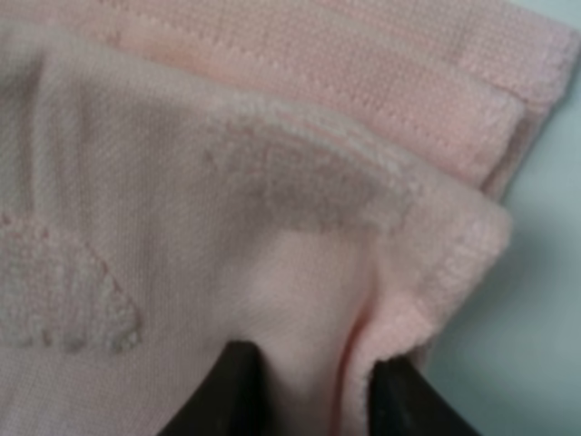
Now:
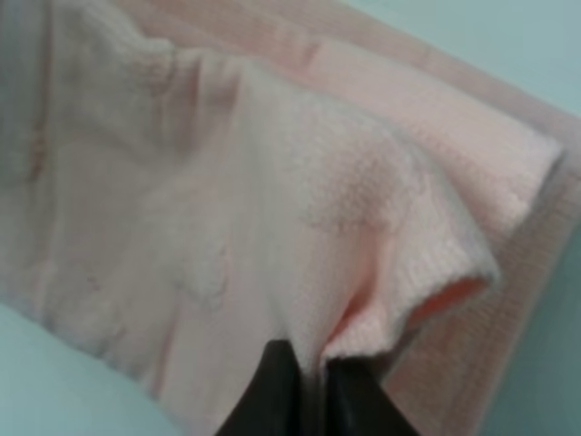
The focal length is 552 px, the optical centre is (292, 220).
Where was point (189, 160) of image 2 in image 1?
out of view
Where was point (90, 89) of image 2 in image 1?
out of view
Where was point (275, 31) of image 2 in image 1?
out of view
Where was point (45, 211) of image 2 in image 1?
out of view
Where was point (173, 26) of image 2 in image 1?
out of view
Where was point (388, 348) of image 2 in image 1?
moved
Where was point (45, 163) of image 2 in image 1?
out of view
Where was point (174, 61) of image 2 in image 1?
out of view
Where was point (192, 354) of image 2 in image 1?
out of view
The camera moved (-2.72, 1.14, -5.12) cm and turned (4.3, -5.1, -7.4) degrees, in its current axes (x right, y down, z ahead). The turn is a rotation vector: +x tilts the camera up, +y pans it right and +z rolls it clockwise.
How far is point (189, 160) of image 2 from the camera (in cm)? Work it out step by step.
Same point in image 1: out of view, so can't triangulate
Depth: about 17.7 cm
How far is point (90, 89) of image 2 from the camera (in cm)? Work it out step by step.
Same point in image 1: out of view, so can't triangulate
Depth: about 17.9 cm
